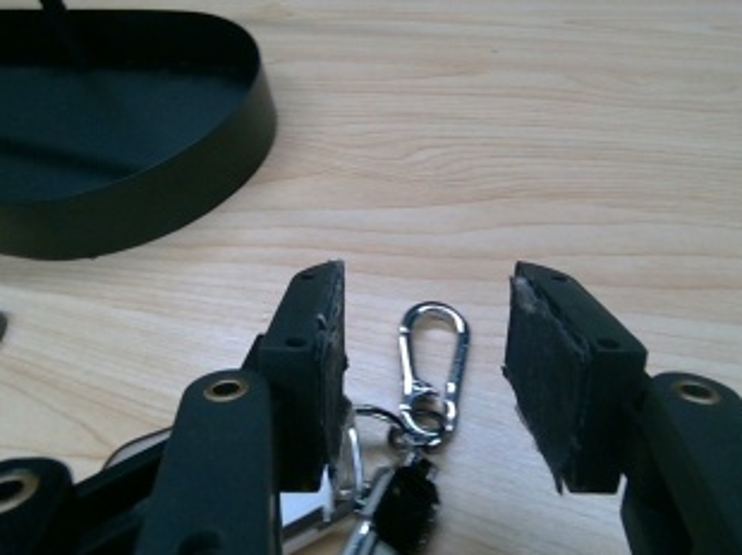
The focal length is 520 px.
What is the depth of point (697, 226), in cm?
18.5
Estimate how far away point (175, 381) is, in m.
0.17
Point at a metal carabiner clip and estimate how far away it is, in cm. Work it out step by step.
Pixel: (429, 407)
Endpoints: (403, 374), (463, 374)
Size in pixels = 463 - 403 = 60 px
True size: about 1.8 cm
Depth = focal length * true size / size in pixels = 520 * 1.8 / 60 = 15.6 cm
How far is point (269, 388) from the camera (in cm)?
7.0
